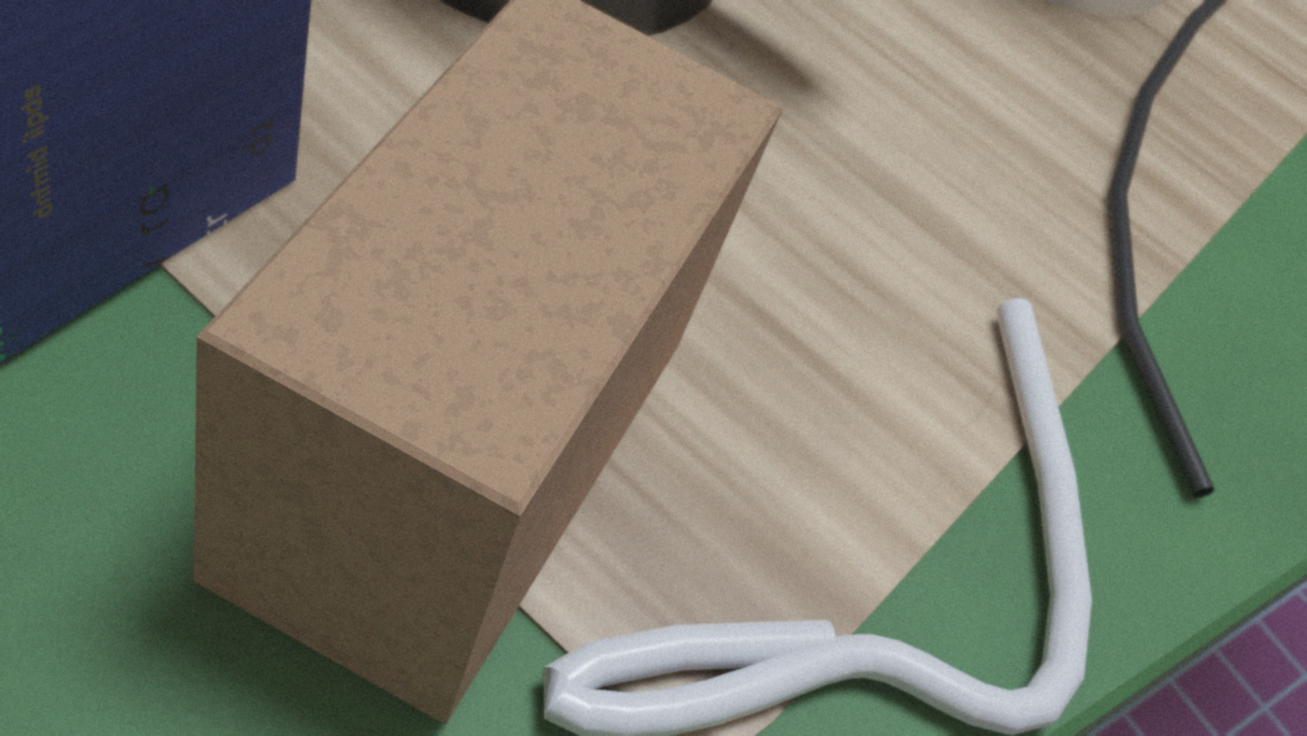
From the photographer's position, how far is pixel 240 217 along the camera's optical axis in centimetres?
23.8

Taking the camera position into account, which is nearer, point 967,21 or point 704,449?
point 704,449

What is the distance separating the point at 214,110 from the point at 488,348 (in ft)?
0.247

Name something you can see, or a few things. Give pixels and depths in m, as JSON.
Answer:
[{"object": "box", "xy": [463, 343], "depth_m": 0.163}]

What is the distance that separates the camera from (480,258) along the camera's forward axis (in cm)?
17.1

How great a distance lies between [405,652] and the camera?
0.609ft

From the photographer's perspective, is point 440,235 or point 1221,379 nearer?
point 440,235

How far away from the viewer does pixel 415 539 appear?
6.50 inches

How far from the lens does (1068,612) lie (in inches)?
8.87

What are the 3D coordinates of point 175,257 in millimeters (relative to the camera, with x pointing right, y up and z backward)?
(-75, 17, -230)

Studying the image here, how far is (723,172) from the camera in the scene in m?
0.189

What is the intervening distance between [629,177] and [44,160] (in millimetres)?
76

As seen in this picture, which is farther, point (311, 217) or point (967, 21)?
point (967, 21)

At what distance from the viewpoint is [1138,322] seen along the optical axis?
27.1 cm

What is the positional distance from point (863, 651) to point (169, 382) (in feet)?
0.358

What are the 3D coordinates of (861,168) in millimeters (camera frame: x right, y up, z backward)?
(40, 38, -282)

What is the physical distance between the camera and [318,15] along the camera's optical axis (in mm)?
269

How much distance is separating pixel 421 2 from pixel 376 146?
11.0cm
